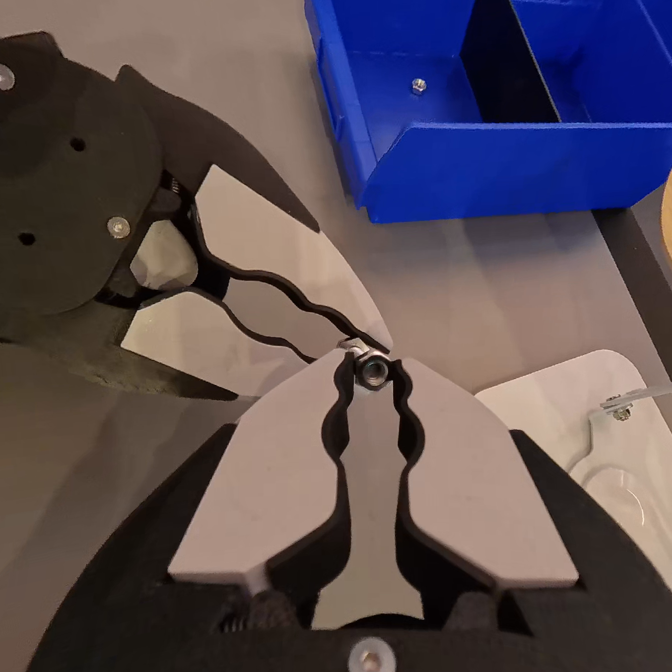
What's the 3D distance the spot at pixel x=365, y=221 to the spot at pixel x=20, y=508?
291 millimetres
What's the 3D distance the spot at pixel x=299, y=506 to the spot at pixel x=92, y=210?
109 millimetres
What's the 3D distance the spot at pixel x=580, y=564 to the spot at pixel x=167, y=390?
129 millimetres
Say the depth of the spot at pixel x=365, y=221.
334 millimetres
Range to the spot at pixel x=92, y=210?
130 millimetres
